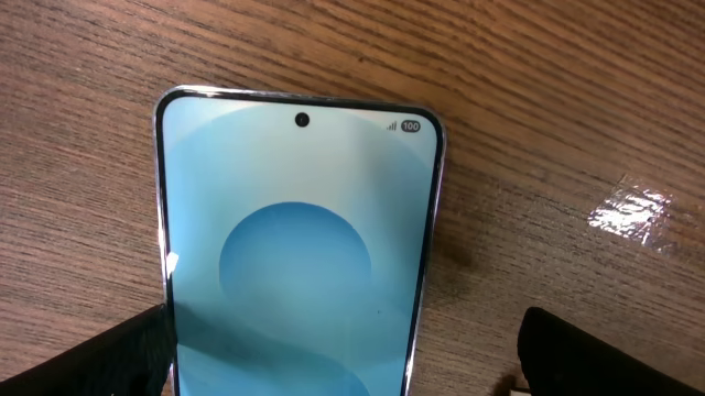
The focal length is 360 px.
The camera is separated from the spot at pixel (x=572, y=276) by 11 cm.
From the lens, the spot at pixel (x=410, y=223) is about 10 cm away.
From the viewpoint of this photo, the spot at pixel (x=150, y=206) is 10 cm away.
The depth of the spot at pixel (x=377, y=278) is 10 cm.
